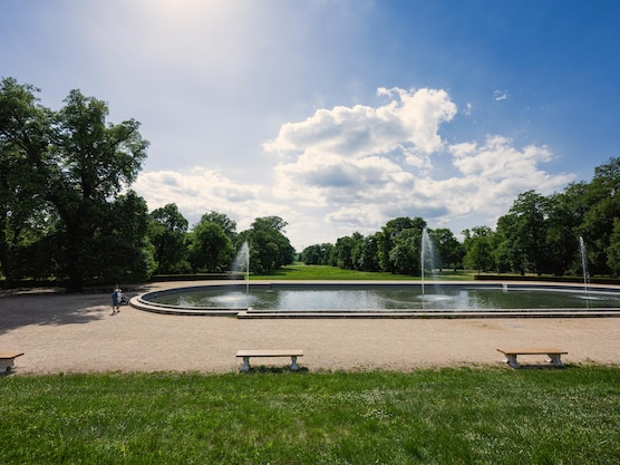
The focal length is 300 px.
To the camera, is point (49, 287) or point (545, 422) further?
point (49, 287)

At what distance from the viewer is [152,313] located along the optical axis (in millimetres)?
13663

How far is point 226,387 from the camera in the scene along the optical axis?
5552 mm

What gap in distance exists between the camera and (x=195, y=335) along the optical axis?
992 centimetres

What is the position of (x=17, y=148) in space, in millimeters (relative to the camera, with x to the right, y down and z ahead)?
(-19864, -5645, 19739)

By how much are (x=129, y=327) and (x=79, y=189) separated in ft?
55.1

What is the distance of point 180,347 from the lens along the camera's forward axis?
28.1 feet

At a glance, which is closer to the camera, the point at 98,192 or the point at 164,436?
the point at 164,436

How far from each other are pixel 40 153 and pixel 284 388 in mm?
24395

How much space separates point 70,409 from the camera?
4.42m

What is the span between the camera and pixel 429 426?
421 centimetres

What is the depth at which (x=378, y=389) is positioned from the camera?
558 centimetres

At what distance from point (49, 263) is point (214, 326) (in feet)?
57.6

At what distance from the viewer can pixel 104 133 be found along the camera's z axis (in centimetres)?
2165

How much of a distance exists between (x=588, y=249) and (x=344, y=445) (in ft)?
147

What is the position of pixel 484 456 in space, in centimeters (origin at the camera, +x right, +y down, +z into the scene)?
(199, 257, 359)

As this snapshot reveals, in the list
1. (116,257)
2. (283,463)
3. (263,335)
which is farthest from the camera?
(116,257)

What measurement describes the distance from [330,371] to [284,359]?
1.44 m

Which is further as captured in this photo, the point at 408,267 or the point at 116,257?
the point at 408,267

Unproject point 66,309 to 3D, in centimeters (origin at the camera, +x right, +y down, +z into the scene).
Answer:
(-1187, 375, 1427)

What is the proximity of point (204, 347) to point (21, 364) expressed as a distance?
4.23 meters

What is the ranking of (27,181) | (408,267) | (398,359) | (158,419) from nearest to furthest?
1. (158,419)
2. (398,359)
3. (27,181)
4. (408,267)

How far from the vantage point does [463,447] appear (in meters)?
3.72
